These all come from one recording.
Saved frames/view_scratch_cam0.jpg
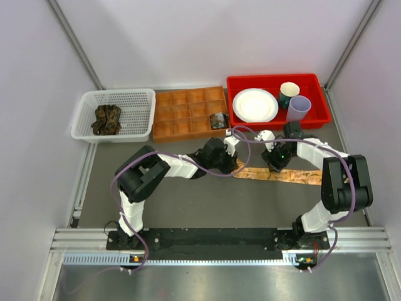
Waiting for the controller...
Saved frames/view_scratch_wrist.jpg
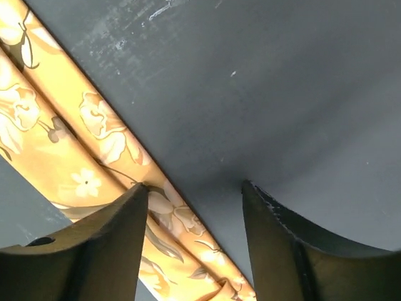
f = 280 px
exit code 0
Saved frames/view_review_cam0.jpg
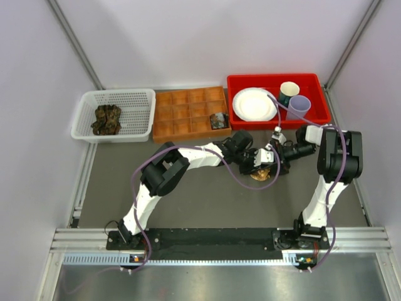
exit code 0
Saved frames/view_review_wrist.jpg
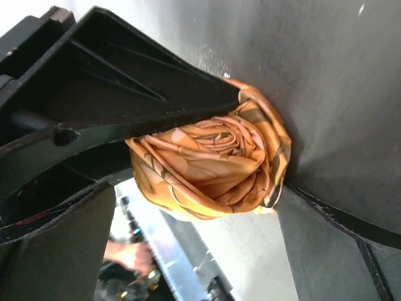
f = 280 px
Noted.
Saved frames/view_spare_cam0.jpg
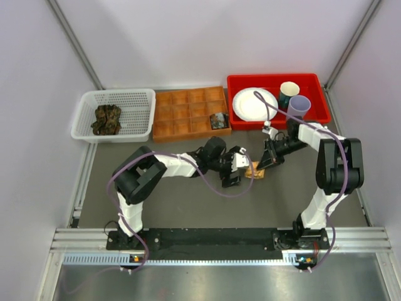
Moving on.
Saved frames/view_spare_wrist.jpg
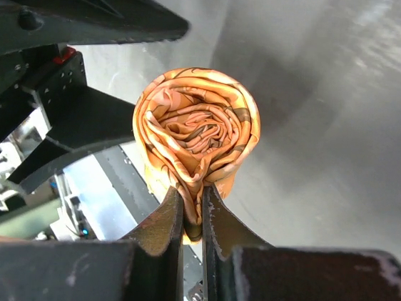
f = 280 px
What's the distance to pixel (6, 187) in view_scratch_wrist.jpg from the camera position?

15.1 cm

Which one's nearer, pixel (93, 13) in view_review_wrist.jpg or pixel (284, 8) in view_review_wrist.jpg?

pixel (284, 8) in view_review_wrist.jpg

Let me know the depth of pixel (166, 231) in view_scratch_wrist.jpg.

16.2 cm

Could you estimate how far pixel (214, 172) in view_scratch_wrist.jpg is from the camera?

14.7 cm

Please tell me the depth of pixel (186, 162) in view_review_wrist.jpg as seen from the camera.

12.0 cm

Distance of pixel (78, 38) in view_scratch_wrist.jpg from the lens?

12.1 cm

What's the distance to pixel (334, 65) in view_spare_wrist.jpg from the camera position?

12.8 cm

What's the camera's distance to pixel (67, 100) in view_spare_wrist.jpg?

21.9 cm

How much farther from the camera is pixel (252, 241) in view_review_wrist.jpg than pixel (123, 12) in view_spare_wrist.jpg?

6.9 cm

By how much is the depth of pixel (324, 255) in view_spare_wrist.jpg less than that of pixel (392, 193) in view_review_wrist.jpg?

6.1 cm

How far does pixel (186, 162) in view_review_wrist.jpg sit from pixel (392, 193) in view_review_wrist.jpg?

7.7 cm

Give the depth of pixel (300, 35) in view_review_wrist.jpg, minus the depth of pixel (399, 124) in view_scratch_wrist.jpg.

-3.4 cm

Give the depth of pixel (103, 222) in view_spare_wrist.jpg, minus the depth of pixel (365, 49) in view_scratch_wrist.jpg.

56.4 cm

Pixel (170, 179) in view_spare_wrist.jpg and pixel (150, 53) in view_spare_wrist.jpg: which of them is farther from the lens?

pixel (150, 53) in view_spare_wrist.jpg

